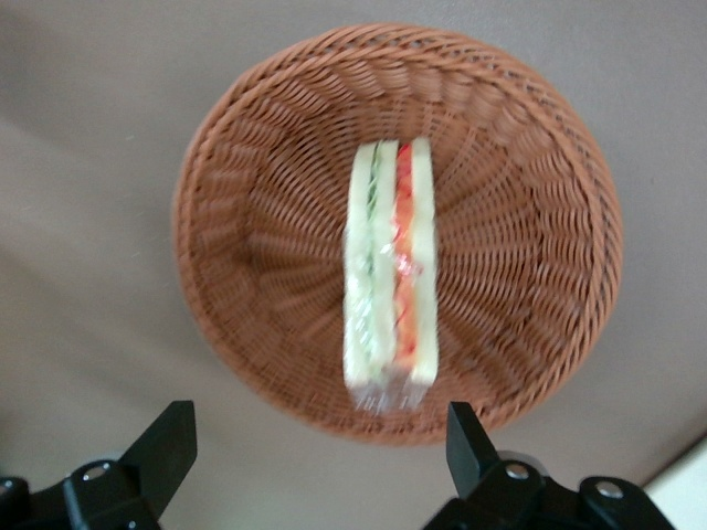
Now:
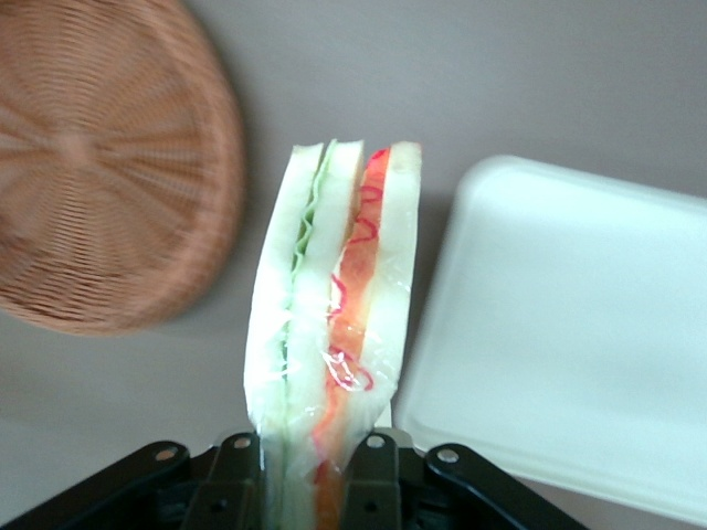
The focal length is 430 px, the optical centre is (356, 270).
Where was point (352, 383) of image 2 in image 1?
moved
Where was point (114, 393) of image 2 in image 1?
[295, 451]
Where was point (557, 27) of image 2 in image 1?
out of view
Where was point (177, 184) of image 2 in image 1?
[469, 312]
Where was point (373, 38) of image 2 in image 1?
out of view
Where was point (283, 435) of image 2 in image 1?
moved
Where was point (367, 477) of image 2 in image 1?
on the gripper
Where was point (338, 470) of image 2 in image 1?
moved
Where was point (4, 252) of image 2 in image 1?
[257, 323]
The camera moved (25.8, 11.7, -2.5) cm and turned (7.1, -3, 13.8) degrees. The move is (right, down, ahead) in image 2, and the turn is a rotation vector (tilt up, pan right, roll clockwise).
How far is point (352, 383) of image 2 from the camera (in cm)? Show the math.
In image 1: it moved, so can't triangulate
Estimated depth ≈ 11.4 cm
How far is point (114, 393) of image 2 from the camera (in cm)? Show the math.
In image 1: (295, 451)
Lens distortion: small
Without the rotation = (295, 451) rotated by (-7.1, 3, -13.8) degrees = (369, 524)
Parallax in x = 369 − 114 = 255 px
Pixels from centre = 369 − 356 = 13 px
Depth = (focal length × move right − pixels from centre × move ahead) ÷ parallax = (430 × 25.8 − 13 × (-2.5)) ÷ 255 = (11094 − (-32.5)) ÷ 255 = 11126.5 ÷ 255 = 43.6 cm
